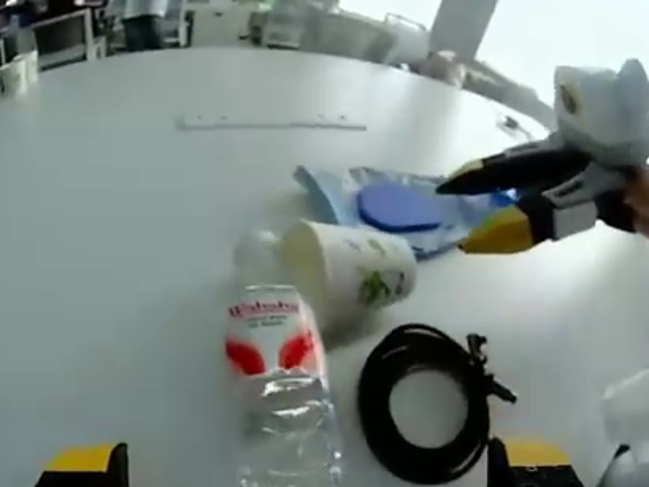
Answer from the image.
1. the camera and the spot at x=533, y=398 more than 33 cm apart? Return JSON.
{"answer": false}
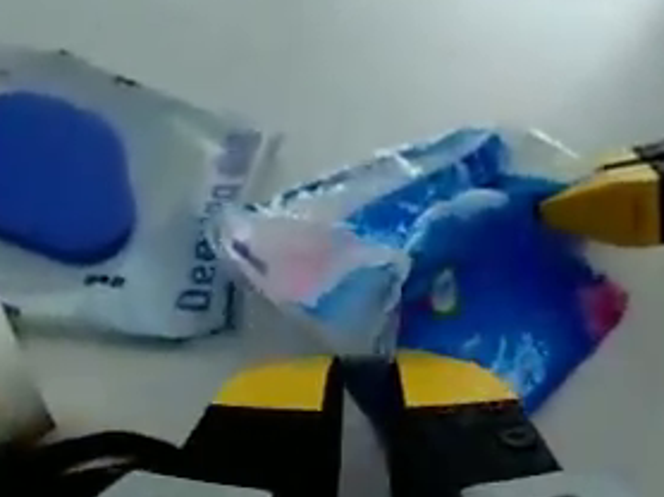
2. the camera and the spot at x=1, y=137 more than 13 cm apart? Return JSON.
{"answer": true}
